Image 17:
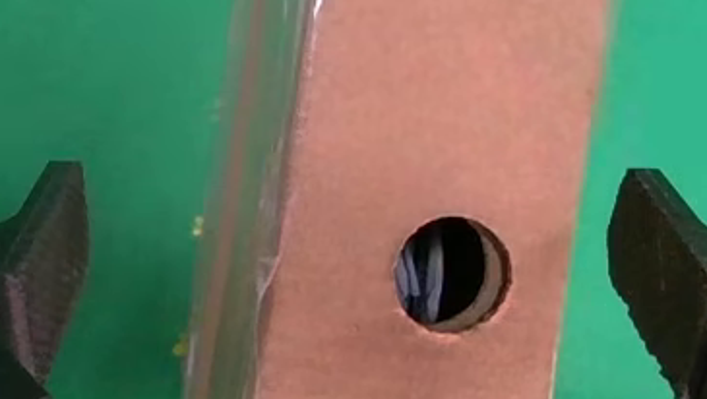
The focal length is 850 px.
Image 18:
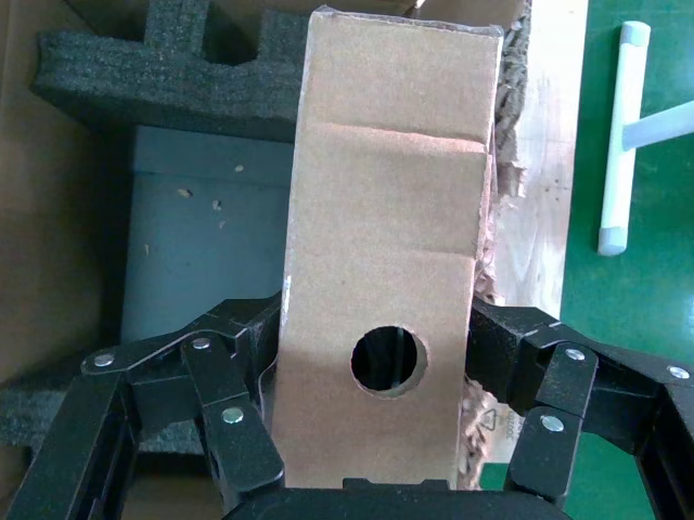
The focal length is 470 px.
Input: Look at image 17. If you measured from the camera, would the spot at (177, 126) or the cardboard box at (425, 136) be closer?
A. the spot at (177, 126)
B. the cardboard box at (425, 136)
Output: B. the cardboard box at (425, 136)
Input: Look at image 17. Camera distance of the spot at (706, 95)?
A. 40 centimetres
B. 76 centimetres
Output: A. 40 centimetres
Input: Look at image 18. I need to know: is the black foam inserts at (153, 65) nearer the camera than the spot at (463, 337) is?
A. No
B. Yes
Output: A. No
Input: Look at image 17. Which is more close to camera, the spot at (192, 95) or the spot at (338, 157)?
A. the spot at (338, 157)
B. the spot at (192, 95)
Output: A. the spot at (338, 157)
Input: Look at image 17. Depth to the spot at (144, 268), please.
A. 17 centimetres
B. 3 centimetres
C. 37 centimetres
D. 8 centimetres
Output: C. 37 centimetres
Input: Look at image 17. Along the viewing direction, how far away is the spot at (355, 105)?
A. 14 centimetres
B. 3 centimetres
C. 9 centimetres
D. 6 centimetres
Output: A. 14 centimetres
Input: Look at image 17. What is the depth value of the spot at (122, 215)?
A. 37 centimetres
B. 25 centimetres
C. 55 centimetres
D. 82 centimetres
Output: A. 37 centimetres
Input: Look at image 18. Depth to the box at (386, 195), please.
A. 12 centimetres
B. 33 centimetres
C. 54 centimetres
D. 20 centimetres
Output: A. 12 centimetres
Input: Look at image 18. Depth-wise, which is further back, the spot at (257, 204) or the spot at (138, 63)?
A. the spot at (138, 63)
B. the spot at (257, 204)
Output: B. the spot at (257, 204)
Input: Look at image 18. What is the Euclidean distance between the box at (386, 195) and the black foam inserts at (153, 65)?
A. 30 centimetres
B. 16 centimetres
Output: A. 30 centimetres
